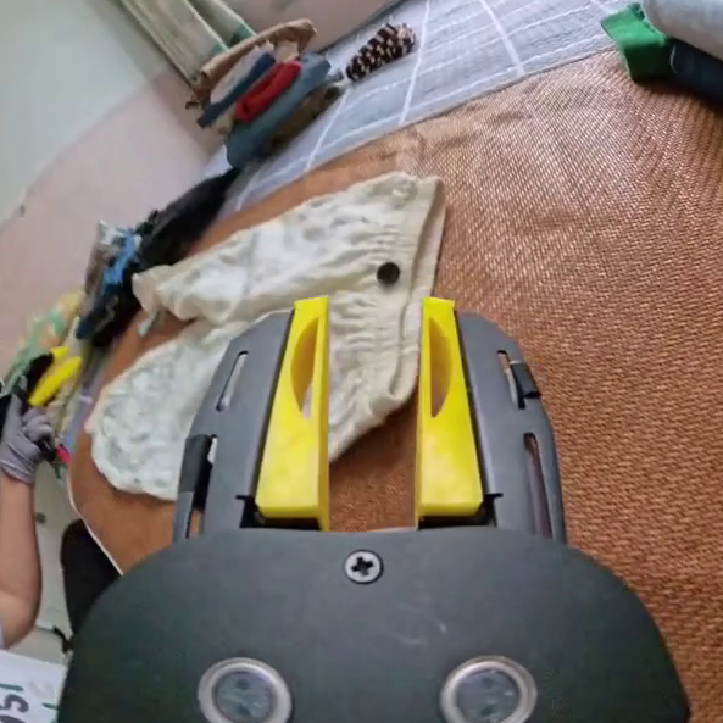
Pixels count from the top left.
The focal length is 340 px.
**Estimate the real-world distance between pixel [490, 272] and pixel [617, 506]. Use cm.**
24.6 centimetres

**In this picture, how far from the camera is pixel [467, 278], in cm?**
34.2 centimetres

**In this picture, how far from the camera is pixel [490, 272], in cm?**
32.9 centimetres

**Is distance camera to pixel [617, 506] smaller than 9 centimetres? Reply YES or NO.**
NO

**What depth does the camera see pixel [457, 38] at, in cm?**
71.0 centimetres

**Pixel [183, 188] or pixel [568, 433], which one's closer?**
pixel [568, 433]

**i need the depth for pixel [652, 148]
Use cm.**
24.3 centimetres

